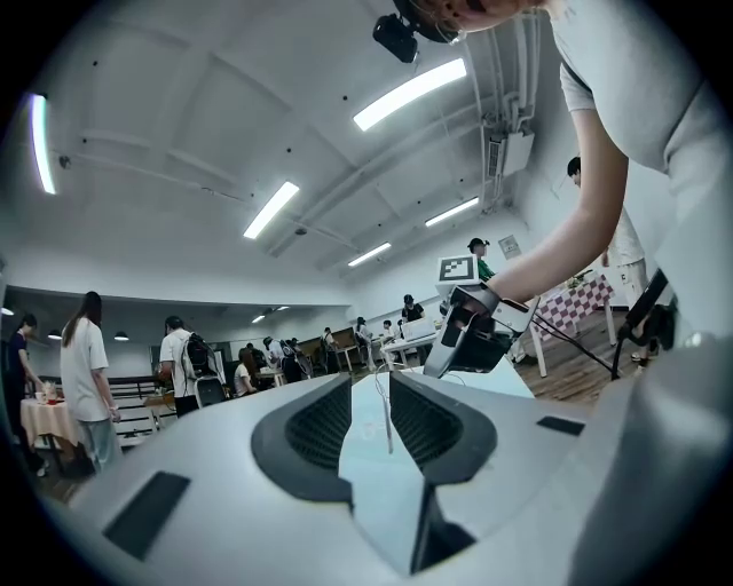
From the viewpoint of this photo, pixel (505, 190) is 3.45 m away.
Pixel (212, 239) is at a depth of 2.79 m.
Depth comparison of pixel (314, 159) and pixel (371, 227): the farther is pixel (371, 227).
